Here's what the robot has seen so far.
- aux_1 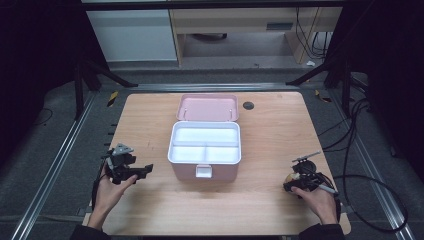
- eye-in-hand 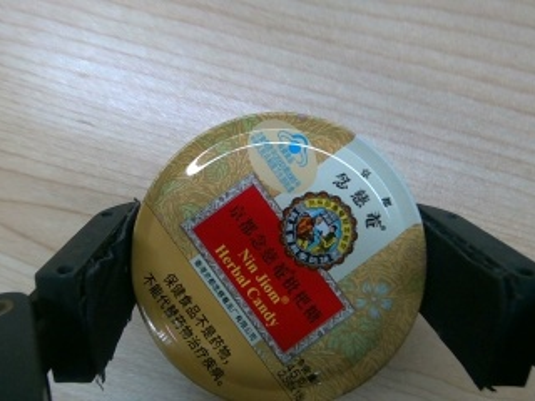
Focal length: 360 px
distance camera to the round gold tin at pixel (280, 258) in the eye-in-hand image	0.072 meters.
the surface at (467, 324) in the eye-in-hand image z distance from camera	0.071 meters.
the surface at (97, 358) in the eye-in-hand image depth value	0.063 meters.
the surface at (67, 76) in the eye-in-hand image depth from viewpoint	0.108 meters.
